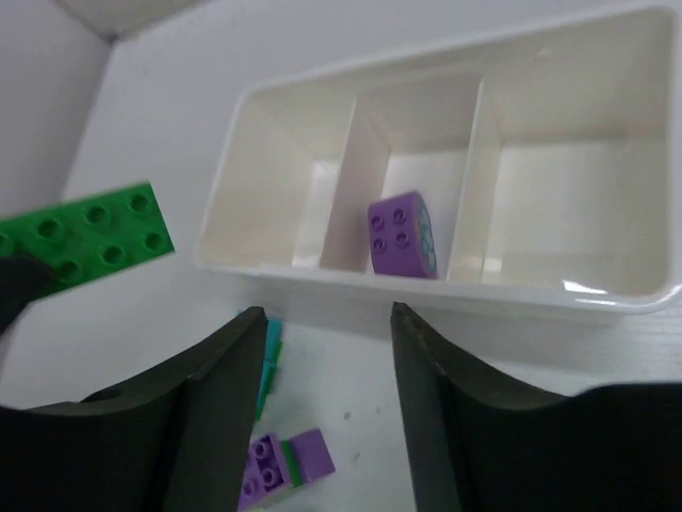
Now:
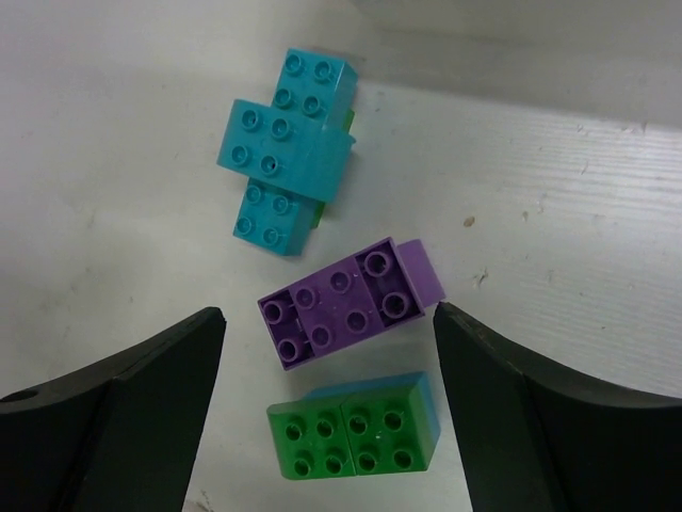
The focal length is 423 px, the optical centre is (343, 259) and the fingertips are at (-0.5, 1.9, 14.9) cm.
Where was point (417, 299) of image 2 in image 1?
[281, 473]
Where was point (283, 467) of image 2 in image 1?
out of view
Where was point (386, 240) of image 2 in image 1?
[267, 436]
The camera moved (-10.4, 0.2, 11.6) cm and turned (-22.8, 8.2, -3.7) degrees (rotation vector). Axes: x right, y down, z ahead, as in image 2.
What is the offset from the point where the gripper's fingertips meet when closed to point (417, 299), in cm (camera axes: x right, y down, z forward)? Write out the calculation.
Same point in image 1: (281, 473)
Lens distortion: small
With the camera's turn undone = (281, 473) rotated by (22.8, -8.2, 3.7) degrees = (219, 286)
Parallax in x = 219 - 417 = -198 px
Pixels from centre = 219 - 343 = -124 px
Depth = (focal length · move right - pixels from centre · move ahead) / parallax = (423 · (-10.4) - (-124) · 11.6) / (-198) = (-4399.2 - (-1438.4)) / (-198) = -2960.8 / (-198) = 15.0 cm
Right of the camera = (x - centre x) · depth / focal length = (417 - 343) · 15.0 / 423 = 2.6 cm
Down from the camera = (y - centre y) · depth / focal length = (299 - 259) · 15.0 / 423 = 1.4 cm
From the fingertips = (right, down, depth) - fingertips = (2.6, 1.4, 15.0) - (-0.5, 1.9, 14.9) = (3.1, -0.5, 0.1) cm
Between the fingers? maybe
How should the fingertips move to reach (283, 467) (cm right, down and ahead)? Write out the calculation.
Same point in image 1: out of view, so can't triangulate
Depth ≈ 19.6 cm
Right of the camera ≈ -2.8 cm
Down from the camera ≈ 9.8 cm
From the fingertips = (right, down, depth) - fingertips = (-2.8, 9.8, 19.6) - (-0.5, 1.9, 14.9) = (-2.3, 7.9, 4.7) cm
Between the fingers? no
